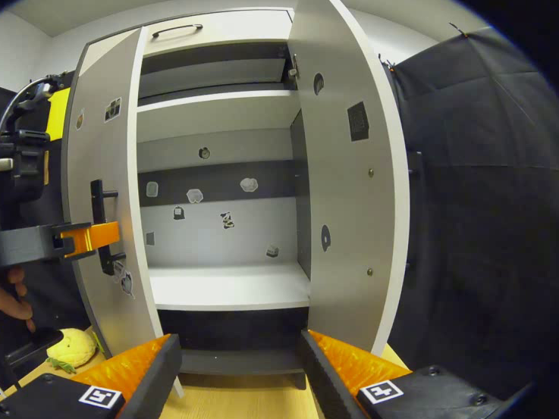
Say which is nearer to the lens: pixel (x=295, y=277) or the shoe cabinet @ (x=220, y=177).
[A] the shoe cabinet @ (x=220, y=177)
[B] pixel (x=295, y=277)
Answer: B
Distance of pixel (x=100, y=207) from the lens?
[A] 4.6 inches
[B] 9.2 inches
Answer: B
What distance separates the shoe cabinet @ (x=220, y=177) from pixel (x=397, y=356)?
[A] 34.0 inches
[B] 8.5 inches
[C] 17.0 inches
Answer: A
